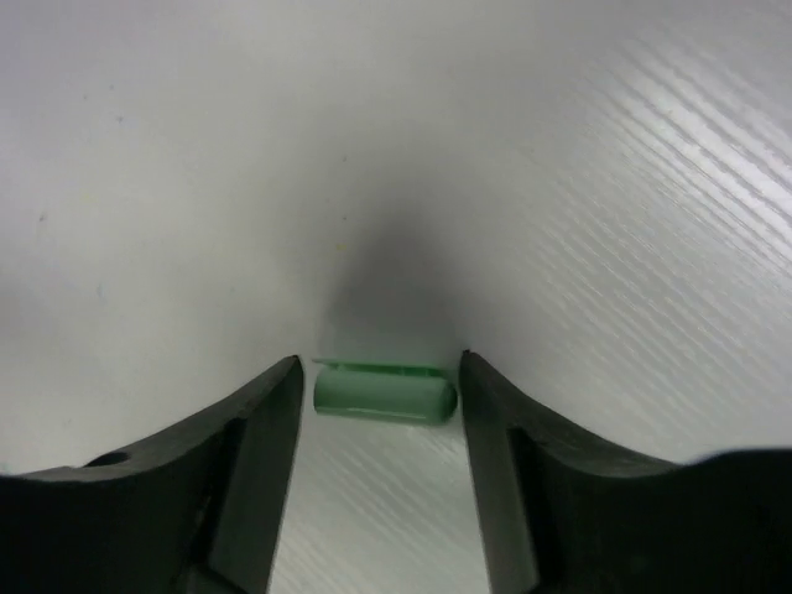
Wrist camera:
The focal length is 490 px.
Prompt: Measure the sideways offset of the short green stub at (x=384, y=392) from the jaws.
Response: right 0.1 cm

